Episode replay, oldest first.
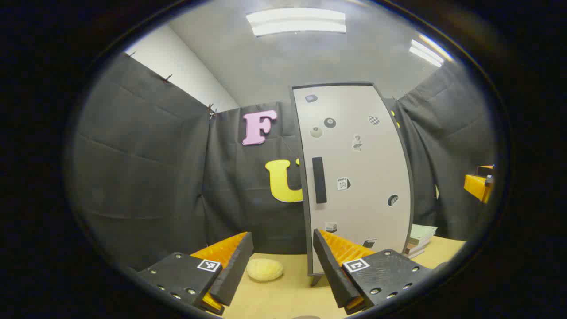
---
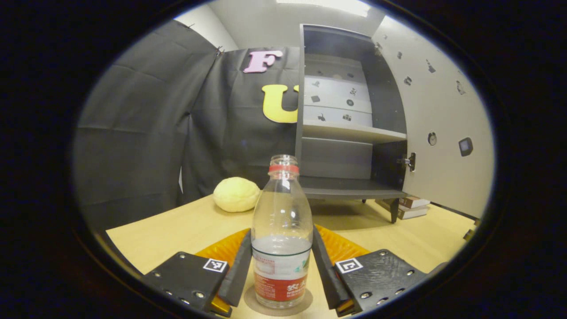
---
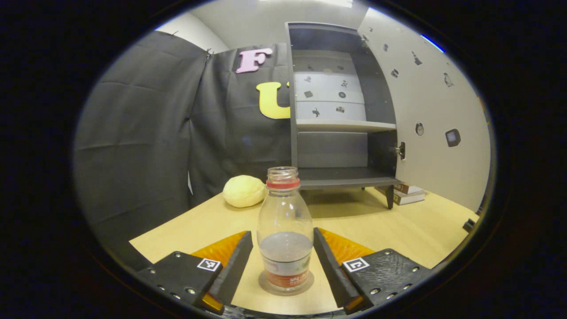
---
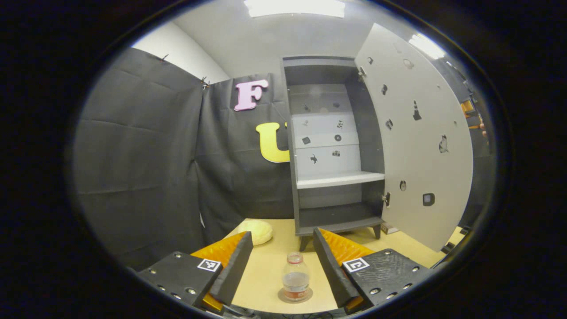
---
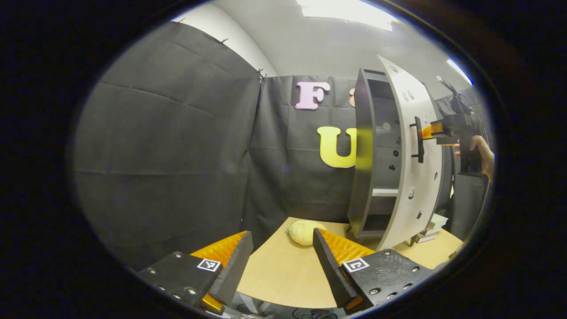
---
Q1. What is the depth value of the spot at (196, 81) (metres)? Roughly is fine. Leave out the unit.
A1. 0.60

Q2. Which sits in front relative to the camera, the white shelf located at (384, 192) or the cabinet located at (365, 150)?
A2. white shelf

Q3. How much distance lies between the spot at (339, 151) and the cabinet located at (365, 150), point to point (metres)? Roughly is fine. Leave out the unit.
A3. 0.37

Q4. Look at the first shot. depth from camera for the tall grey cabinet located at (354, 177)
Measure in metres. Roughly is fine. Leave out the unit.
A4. 0.46

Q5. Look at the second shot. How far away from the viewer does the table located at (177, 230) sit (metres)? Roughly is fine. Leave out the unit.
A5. 0.30

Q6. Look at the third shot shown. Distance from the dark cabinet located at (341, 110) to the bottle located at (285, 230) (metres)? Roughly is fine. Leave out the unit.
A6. 0.74

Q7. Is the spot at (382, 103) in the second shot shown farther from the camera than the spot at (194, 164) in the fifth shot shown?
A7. No

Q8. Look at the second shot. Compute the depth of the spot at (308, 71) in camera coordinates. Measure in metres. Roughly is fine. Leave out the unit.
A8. 0.66

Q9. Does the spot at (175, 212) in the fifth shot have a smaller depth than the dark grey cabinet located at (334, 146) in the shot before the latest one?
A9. Yes

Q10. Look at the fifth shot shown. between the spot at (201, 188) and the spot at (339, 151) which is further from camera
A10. spot at (339, 151)

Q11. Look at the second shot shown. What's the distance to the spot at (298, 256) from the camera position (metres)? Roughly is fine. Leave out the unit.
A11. 0.09

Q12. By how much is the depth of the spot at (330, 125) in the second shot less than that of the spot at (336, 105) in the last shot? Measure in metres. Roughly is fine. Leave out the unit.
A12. 0.71

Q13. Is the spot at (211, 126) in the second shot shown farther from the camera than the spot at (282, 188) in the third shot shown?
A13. Yes

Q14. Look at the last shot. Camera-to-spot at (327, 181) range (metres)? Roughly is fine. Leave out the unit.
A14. 0.98

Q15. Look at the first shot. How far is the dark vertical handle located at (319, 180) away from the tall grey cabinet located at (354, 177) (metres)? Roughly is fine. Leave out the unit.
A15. 0.14

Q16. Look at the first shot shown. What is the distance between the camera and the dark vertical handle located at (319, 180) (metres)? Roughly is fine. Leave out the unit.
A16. 0.46

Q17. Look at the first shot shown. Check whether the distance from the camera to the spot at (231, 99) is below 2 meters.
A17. No

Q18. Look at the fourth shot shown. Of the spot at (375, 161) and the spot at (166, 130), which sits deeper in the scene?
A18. spot at (166, 130)

